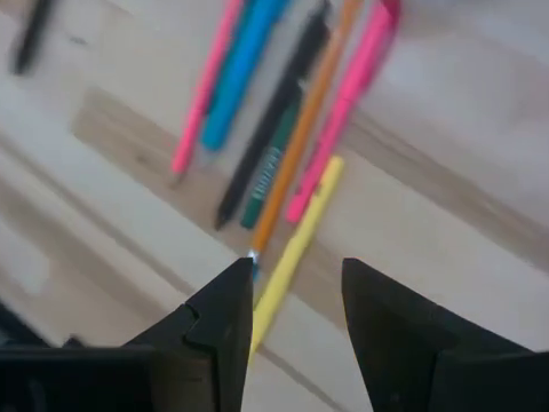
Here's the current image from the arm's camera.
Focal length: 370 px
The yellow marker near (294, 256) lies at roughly 22 cm from the camera.
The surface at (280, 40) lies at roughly 22 cm from the camera.
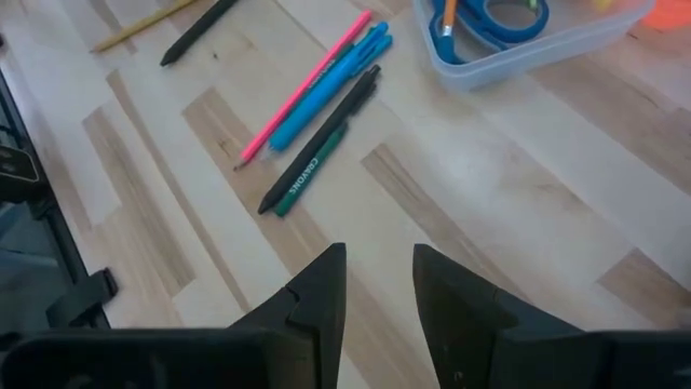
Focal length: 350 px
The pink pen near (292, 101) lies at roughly 28 cm from the camera.
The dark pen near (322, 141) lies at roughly 27 cm from the camera.
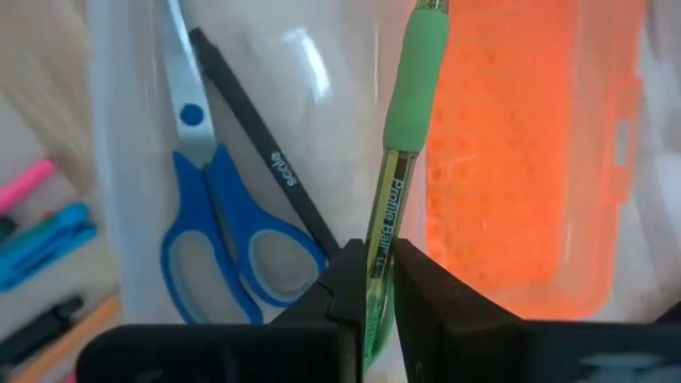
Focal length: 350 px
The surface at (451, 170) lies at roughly 21 cm from the camera.
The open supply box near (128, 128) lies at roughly 16 cm from the camera.
